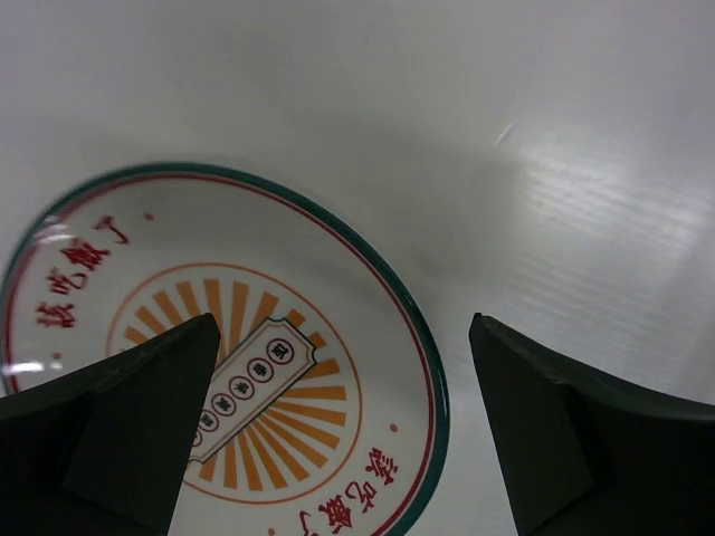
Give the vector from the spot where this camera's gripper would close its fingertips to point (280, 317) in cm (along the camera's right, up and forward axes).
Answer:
(-2.8, -0.3, 3.9)

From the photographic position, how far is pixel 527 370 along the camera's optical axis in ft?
0.313

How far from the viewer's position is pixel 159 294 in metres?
0.195

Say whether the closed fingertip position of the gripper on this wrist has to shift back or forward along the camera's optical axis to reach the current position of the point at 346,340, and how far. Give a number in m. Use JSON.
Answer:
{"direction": "forward", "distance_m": 0.035}

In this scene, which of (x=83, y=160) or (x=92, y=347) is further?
(x=92, y=347)

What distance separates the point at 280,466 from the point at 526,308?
0.449 feet

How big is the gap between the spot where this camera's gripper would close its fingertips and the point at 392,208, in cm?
4.9

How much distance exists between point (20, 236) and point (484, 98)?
211 millimetres

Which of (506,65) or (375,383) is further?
(375,383)

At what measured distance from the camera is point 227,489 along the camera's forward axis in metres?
0.220

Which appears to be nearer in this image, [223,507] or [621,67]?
[621,67]

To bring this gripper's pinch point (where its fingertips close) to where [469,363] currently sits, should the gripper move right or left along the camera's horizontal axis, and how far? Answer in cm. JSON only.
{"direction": "right", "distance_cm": 5.1}

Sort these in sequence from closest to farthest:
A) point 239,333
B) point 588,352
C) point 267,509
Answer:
point 588,352, point 239,333, point 267,509

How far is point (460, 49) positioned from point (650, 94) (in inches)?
2.53

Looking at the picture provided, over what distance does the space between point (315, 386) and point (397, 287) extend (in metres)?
0.064

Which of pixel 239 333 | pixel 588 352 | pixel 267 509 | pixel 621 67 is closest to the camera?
pixel 621 67

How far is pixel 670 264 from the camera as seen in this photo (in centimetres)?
15.7

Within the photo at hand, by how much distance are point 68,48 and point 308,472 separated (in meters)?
0.209

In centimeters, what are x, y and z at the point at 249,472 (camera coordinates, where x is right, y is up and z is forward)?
(-5.5, -10.1, 21.5)

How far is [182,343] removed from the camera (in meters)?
0.118

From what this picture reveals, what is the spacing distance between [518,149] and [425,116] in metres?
0.035

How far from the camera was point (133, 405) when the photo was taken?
9.2cm

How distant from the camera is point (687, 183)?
0.149 meters

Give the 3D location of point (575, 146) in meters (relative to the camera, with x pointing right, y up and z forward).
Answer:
(0.075, 0.042, 0.151)

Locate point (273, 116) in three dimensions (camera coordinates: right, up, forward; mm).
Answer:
(-34, 58, 166)

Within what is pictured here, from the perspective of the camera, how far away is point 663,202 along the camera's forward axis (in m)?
0.152

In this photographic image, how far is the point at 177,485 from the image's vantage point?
11.4 cm
